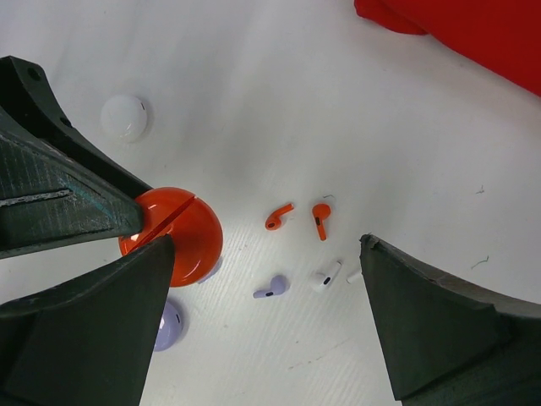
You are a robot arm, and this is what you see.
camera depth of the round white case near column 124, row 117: 33.1 centimeters
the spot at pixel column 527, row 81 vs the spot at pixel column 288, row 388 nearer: the spot at pixel column 527, row 81
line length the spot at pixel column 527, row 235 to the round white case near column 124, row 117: 37.7 centimeters
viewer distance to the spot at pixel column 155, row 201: 14.8 centimeters
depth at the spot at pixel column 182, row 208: 14.9 centimeters
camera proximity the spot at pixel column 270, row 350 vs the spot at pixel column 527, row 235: the spot at pixel column 527, row 235
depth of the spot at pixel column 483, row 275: 26.9 centimeters
